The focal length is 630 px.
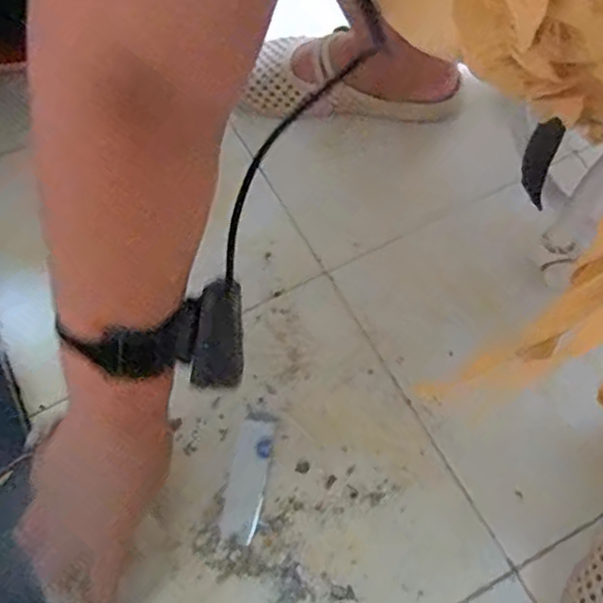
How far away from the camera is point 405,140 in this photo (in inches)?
25.58

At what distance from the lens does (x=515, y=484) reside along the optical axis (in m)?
0.517

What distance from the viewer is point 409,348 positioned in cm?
57.4

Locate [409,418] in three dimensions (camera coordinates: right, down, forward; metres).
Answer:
(0.093, 0.100, 0.543)

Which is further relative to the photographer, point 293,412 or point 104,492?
point 293,412

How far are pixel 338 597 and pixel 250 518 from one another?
90 millimetres

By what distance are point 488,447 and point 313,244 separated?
9.67 inches

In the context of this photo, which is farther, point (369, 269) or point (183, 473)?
point (369, 269)

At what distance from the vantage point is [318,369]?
568mm

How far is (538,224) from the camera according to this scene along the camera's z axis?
0.598 meters

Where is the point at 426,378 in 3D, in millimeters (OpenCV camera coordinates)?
(110, 68, 558)

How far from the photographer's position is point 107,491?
436 mm

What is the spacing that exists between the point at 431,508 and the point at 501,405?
0.105 metres

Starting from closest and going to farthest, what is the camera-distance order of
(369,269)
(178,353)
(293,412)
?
1. (178,353)
2. (293,412)
3. (369,269)

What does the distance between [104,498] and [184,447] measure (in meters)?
0.106

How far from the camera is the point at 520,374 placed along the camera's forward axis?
0.542 meters

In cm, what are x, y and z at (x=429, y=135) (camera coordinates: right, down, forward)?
(13.2, -17.0, 65.1)

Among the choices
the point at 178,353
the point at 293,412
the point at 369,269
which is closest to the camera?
the point at 178,353

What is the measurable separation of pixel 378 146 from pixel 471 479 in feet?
1.096

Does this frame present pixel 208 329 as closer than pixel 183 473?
Yes

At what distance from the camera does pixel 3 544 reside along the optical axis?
492mm

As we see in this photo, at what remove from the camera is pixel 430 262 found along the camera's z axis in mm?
610

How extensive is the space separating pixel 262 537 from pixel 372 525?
0.088 m
